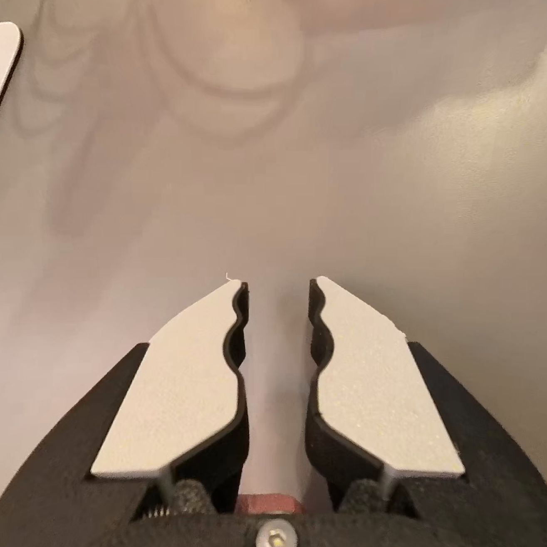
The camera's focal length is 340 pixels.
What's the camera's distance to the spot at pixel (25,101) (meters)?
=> 0.283 m.
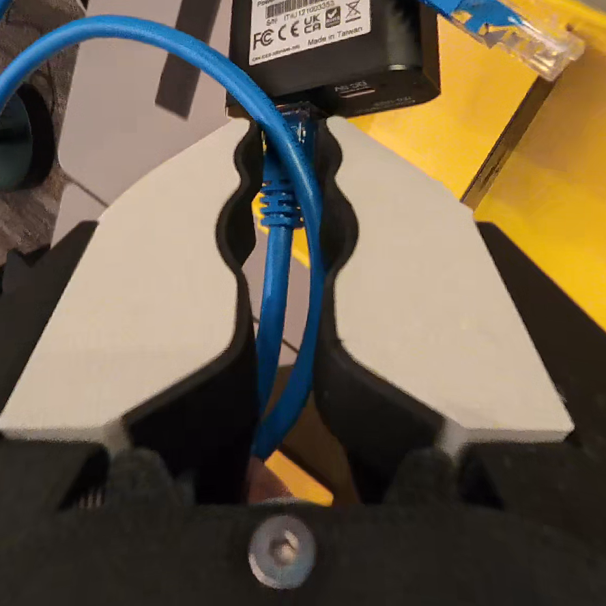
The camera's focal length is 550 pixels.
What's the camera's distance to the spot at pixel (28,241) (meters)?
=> 1.901 m.
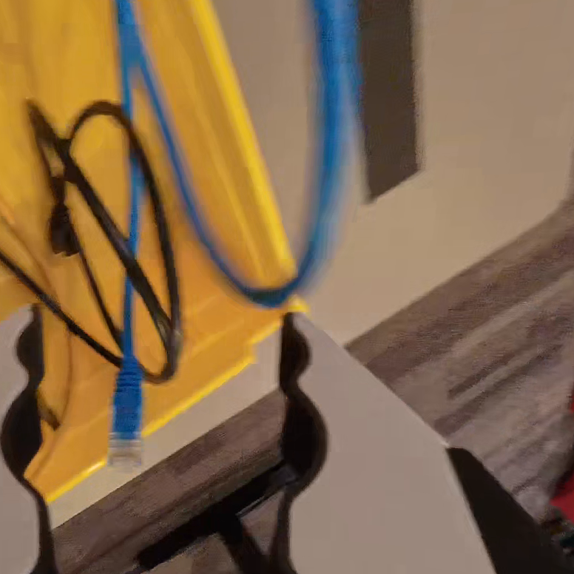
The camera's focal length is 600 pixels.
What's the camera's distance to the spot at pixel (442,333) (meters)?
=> 1.873 m.
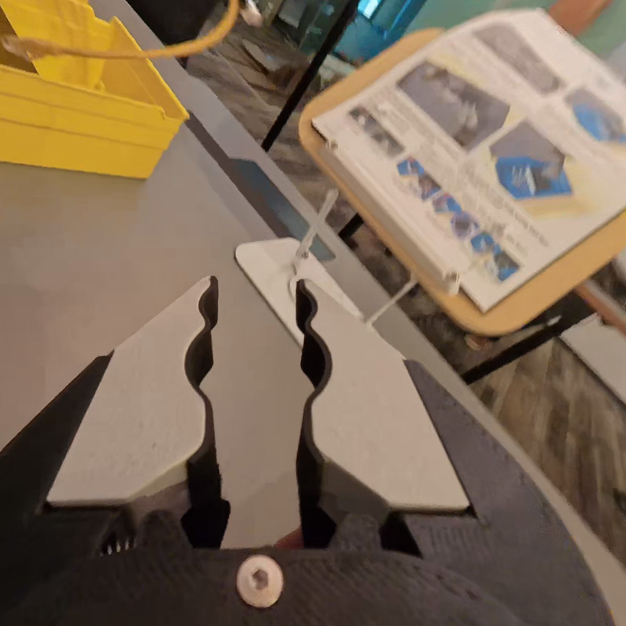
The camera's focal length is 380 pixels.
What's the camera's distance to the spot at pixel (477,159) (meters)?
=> 0.456 m.
